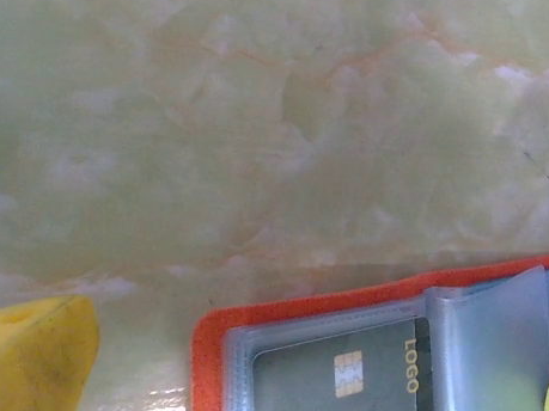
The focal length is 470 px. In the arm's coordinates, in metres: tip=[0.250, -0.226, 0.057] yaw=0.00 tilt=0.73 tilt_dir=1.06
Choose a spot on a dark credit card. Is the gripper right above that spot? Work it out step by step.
Dark credit card: pixel (364, 380)
Where the gripper would land: (267, 262)
Error right in the image ≈ 0.026 m
Error up in the image ≈ -0.033 m
Image right, in the arm's axes = (cos(yaw), sin(yaw)) = (cos(0.00), sin(0.00)) = (1.000, 0.000)
Image up, in the arm's axes = (-sin(yaw), cos(yaw)) = (0.000, 1.000)
Move = error right · image right + error up · image up = 0.026 · (1.000, 0.000) + (-0.033) · (0.000, 1.000) = (0.026, -0.033) m
Target = tip + move = (0.250, -0.226) + (0.026, -0.033) = (0.276, -0.259) m
Distance to move = √(0.026² + (-0.033)²) = 0.042 m
Lined up (within 0.02 m)? 0.042 ≥ 0.02, so no
